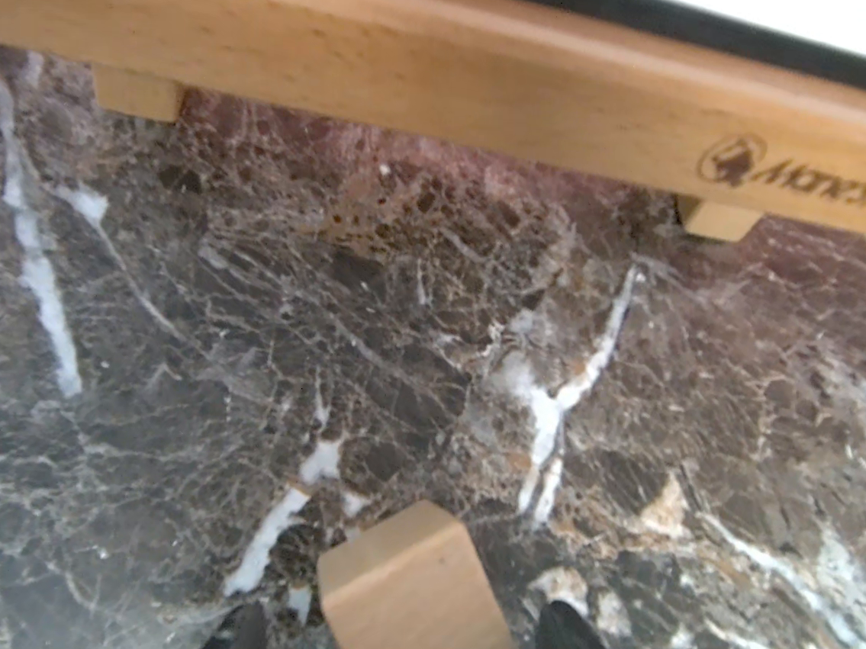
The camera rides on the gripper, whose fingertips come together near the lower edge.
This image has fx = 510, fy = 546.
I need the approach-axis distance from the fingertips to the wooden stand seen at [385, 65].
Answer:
I'd say 2.7 centimetres.
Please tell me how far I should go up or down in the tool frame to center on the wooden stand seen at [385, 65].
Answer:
The gripper should go 8.7 centimetres up.
